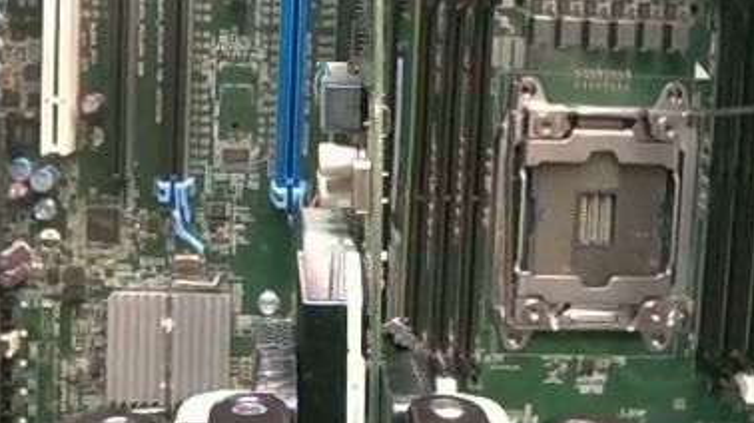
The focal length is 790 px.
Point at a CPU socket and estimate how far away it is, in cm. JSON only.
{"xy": [601, 214], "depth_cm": 29.3}
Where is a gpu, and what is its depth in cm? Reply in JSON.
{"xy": [332, 416], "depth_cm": 12.4}
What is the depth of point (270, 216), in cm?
28.8
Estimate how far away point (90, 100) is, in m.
0.28
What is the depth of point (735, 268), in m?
0.29
